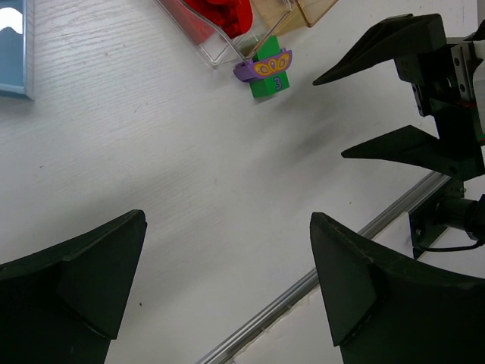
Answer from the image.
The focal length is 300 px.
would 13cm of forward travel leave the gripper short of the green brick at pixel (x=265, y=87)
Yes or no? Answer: yes
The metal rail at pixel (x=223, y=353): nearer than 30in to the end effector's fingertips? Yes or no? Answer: yes
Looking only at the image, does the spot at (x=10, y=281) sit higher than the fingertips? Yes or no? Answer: no
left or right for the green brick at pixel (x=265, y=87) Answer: right
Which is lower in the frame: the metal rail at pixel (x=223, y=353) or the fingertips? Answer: the metal rail at pixel (x=223, y=353)
